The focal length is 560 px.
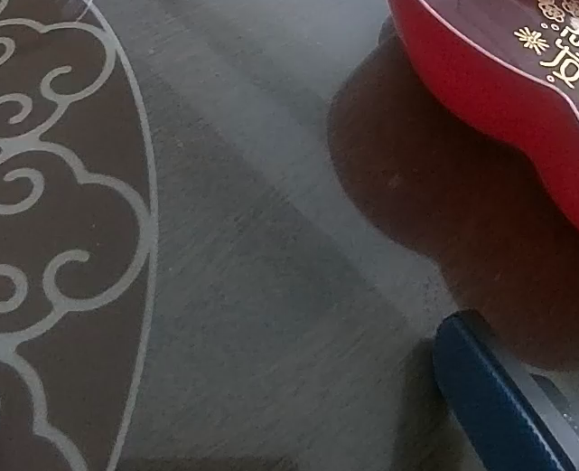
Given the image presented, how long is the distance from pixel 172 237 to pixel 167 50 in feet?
0.21

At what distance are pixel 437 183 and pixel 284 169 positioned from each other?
4.2cm

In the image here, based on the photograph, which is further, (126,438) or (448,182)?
(448,182)

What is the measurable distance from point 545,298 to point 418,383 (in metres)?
0.04

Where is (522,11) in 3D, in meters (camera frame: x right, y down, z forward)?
(0.088, -0.077, 0.179)

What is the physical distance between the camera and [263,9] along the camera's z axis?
0.17m

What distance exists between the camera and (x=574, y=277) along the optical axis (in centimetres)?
13.8

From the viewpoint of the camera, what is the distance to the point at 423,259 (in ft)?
0.44

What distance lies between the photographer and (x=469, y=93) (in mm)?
129

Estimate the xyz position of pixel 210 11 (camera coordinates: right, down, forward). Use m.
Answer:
(-0.024, -0.071, 0.166)

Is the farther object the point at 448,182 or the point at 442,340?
the point at 448,182

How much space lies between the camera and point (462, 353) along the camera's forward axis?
0.350 feet

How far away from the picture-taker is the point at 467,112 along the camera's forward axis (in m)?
0.14

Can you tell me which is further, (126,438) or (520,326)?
(520,326)

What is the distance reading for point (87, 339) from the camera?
113 mm

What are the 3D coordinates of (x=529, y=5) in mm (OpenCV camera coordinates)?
(93, -81, 182)

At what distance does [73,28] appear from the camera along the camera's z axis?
6.13 inches

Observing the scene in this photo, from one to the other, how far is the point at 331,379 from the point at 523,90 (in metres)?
0.08

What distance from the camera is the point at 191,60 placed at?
0.15m

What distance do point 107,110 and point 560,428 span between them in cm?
13.0

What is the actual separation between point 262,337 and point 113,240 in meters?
0.04
